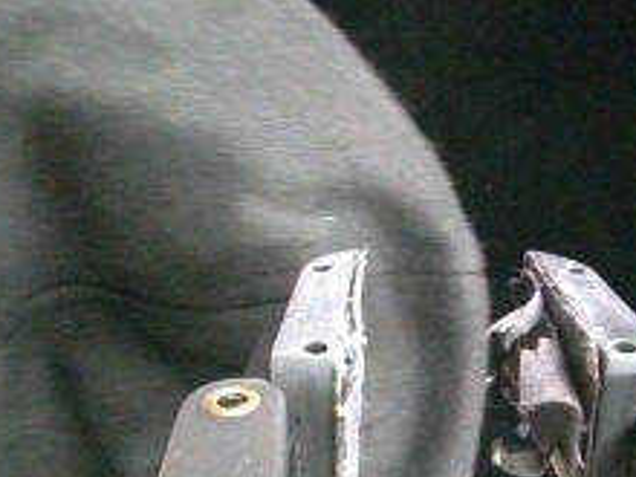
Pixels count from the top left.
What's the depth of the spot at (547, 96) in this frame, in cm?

around 119 cm

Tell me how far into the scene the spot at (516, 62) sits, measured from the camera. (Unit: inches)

around 48 in

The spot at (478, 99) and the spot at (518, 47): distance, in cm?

around 13 cm

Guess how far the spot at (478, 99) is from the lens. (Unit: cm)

around 128 cm

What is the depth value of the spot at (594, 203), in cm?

around 115 cm

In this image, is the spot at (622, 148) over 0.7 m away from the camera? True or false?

true

